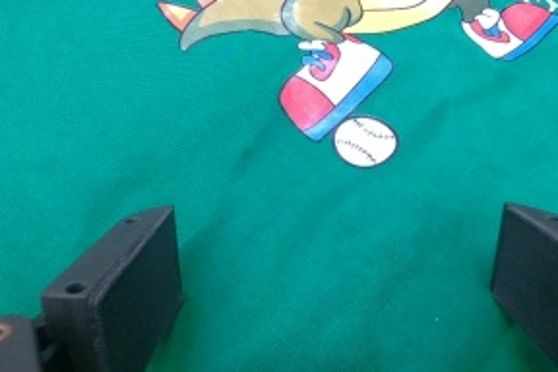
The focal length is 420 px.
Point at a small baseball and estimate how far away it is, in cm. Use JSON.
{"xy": [367, 140], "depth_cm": 12.6}
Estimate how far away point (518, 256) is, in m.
0.09
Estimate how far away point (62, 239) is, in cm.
10.4
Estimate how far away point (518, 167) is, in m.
0.12
